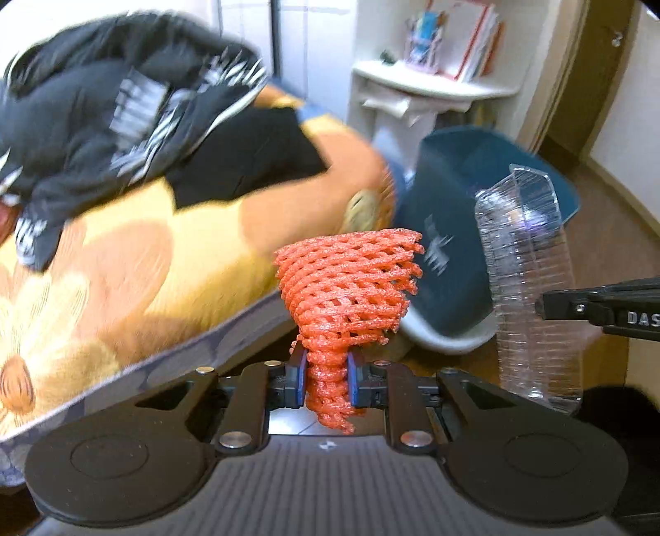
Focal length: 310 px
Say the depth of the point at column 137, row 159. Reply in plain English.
About 39 cm.
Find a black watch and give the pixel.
This photo doesn't show any black watch.
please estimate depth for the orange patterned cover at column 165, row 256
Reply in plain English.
Depth: 33 cm.
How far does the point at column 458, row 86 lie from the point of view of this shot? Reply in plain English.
Somewhere near 67 cm.
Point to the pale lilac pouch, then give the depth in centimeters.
I can't spot any pale lilac pouch.
